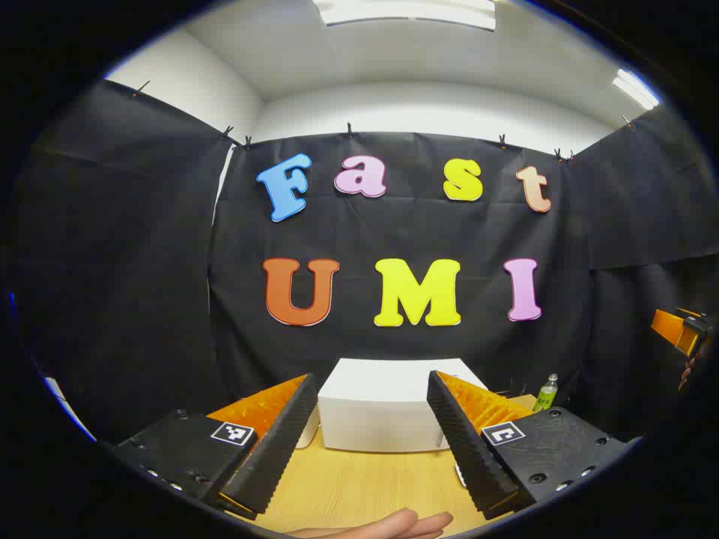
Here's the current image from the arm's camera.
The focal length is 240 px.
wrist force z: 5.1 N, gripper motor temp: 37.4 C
Question: nearer the camera? the point at x=440, y=215 or the spot near x=378, y=408
Answer: the spot near x=378, y=408

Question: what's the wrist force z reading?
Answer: The wrist force z reading is 5.1 N.

Question: How much deeper does the point at x=371, y=203 sit in the image than the point at x=353, y=418? A rough figure will do.
Answer: 49 centimeters

Question: Depth estimate for the point at x=274, y=399, please. A rough figure will do.
Answer: 11 centimeters

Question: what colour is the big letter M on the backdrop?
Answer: The M is yellow.

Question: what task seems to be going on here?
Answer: Possibly a gripper demo or test at a table.

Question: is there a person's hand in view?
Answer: Yes, at the bottom edge.

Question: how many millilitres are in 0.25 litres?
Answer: There are 250 millilitres in 0.25 litres.

